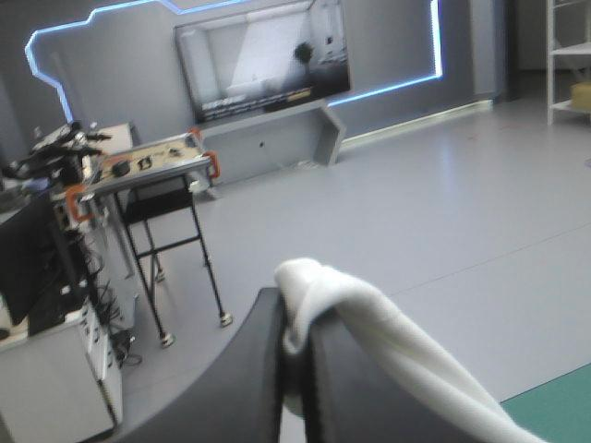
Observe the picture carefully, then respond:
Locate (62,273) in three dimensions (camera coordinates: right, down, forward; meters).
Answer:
(-1.045, 0.342, 2.099)

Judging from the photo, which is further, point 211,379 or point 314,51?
point 314,51

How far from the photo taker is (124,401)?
236.3 cm

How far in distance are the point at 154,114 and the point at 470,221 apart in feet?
10.61

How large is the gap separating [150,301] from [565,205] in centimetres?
276.9

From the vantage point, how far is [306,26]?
462.6 cm

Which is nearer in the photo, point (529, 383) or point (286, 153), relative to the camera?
point (529, 383)

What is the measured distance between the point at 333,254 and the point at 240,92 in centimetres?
227.8

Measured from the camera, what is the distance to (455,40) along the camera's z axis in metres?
5.26

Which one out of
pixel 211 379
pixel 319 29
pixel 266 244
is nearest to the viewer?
pixel 211 379

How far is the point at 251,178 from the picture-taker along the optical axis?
510.8 centimetres

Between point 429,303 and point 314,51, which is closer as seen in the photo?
point 429,303

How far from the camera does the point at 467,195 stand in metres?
3.58

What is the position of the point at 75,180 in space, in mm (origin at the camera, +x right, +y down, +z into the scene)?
(-1129, -96, 2401)

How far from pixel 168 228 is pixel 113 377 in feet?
6.38

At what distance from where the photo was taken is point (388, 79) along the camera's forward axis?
515.2 cm

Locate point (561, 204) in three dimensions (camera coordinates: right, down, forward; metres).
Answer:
(1.820, 0.038, 3.110)

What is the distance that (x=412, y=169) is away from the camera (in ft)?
14.32

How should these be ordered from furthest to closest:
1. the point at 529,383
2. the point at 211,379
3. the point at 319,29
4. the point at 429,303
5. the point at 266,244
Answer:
the point at 319,29 → the point at 266,244 → the point at 429,303 → the point at 529,383 → the point at 211,379

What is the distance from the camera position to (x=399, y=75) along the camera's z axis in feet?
16.95

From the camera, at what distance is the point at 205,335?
2744 mm

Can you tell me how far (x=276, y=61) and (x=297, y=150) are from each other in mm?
992

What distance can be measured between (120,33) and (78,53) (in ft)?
1.46
